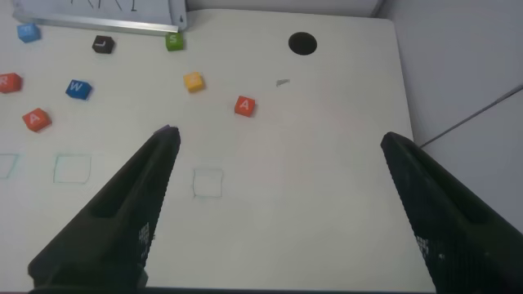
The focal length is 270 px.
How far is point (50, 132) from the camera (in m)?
0.46
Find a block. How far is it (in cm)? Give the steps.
Position in the image: (37, 119)
Opposite edges: (31, 111), (42, 128)
Apparent span = sqrt((42 - 31)**2 + (128 - 111)**2) = 20 px
True span ~ 3.5 cm
Depth = focal length * true span / apparent span = 270 * 3.5 / 20 = 47.2 cm
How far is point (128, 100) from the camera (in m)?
0.49
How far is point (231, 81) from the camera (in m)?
0.51
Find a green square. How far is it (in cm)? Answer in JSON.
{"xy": [173, 37], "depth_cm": 51.8}
